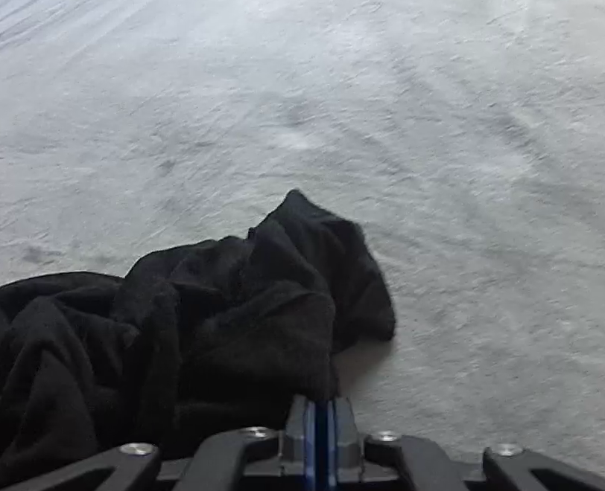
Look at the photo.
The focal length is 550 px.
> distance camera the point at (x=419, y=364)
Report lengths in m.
0.236 m
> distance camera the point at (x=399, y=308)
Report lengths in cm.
26.0 cm
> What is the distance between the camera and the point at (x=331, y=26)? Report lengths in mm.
495 mm
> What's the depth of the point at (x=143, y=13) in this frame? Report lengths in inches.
24.7 in
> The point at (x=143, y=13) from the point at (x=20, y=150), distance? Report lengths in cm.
27.9 cm
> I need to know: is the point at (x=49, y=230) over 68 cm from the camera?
no
